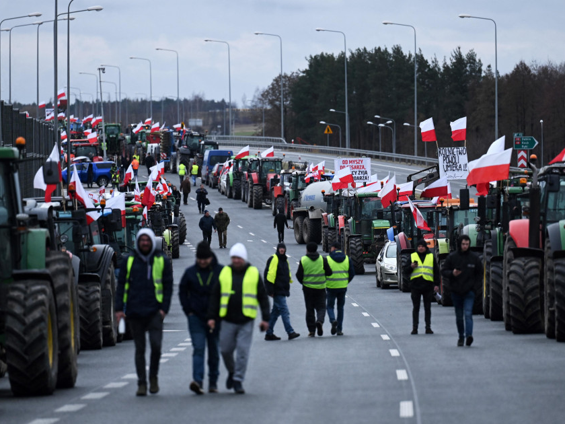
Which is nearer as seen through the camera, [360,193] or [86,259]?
[86,259]

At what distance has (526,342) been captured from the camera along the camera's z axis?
1925 centimetres

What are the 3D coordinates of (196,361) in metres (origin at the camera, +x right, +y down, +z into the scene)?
(-0.92, 1.60, 13.63)

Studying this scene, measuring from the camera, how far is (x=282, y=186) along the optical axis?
57.0m

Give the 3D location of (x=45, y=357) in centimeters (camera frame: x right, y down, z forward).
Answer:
(-250, 154, 1338)

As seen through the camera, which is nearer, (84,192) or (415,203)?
(84,192)

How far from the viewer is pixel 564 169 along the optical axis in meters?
19.1

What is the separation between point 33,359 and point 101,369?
395 cm

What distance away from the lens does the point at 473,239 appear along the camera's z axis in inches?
1106

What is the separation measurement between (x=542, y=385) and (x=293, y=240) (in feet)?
131

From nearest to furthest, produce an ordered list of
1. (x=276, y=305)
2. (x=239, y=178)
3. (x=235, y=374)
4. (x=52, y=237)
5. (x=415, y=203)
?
(x=235, y=374) < (x=52, y=237) < (x=276, y=305) < (x=415, y=203) < (x=239, y=178)

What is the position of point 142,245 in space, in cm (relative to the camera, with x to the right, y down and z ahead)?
(-152, 36, 1375)

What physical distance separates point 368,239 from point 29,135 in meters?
15.2

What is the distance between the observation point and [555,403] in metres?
12.2

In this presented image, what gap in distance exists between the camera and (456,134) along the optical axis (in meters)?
33.7

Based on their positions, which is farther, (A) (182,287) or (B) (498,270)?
(B) (498,270)

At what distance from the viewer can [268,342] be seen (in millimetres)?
20784

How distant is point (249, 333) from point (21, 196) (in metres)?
3.04

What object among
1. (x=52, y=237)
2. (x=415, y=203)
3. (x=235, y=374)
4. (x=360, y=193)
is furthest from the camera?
(x=360, y=193)

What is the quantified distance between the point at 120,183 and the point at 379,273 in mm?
37954

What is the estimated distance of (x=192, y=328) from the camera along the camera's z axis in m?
13.7

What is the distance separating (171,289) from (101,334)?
6827 millimetres

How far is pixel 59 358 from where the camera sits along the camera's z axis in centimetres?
1453
